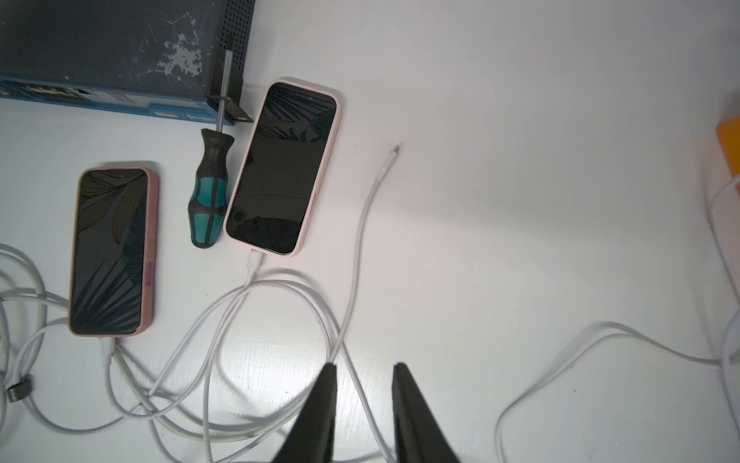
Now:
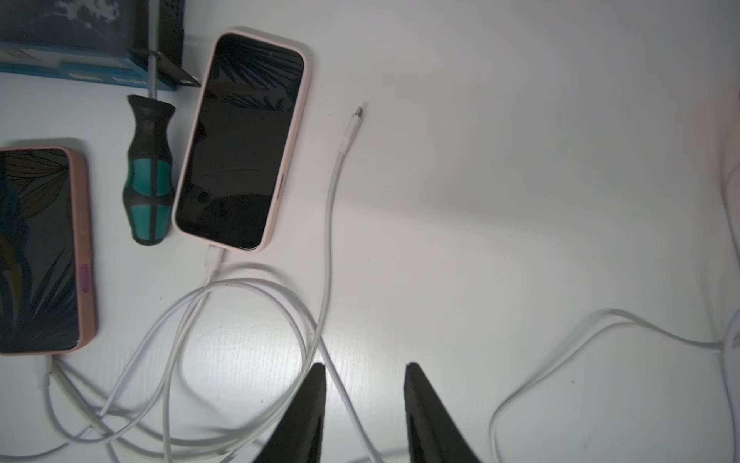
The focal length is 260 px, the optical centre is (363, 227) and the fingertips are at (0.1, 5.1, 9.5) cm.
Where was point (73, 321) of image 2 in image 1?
[136, 310]
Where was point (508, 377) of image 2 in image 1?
[513, 382]
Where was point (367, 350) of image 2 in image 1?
[382, 352]
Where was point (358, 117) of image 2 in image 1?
[395, 153]
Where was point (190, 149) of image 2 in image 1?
[242, 171]
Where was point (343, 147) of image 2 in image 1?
[380, 176]
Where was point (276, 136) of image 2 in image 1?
[311, 162]
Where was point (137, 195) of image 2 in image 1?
[200, 205]
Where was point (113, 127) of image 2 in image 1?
[182, 153]
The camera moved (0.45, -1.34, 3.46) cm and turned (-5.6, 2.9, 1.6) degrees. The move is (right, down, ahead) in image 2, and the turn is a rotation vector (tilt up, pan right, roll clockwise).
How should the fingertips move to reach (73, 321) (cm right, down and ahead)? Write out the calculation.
In image 1: (136, 310)
Lens distortion: small
Without the rotation = (136, 310) rotated by (5.6, -2.9, -1.6) degrees = (121, 292)
Shift in x = 121 − 73 = 48 px
Pixels from centre = 121 − 363 = -242 px
Depth = (focal length × move right − pixels from centre × move ahead) / shift = (260 × 0.45 − (-242) × 3.46) / 48 = (117 − (-837.32)) / 48 = 954.32 / 48 = 19.9 cm
Right of the camera ≈ -22.3 cm
Down from the camera ≈ 6.7 cm
From the fingertips = (right, down, depth) − fingertips = (-22.3, 6.7, 19.9) − (0.1, 5.1, 9.5) = (-22.4, 1.6, 10.4) cm
Between the fingers? no
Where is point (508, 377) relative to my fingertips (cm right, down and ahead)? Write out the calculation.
In image 1: (513, 382)
Lens distortion: small
Without the rotation = (513, 382) rotated by (5.6, -2.9, -1.6) degrees = (493, 342)
Shift in y = 342 − 377 = -35 px
Pixels from centre = 342 − 227 = 115 px
Depth = (focal length × move down − pixels from centre × move ahead) / shift = (260 × (-1.34) − 115 × 3.46) / (-35) = (-348.4 − 397.9) / (-35) = -746.3 / (-35) = 21.3 cm
Right of the camera ≈ 11.9 cm
Down from the camera ≈ 11.5 cm
From the fingertips = (right, down, depth) − fingertips = (11.9, 11.5, 21.3) − (0.1, 5.1, 9.5) = (11.8, 6.4, 11.8) cm
Between the fingers? no
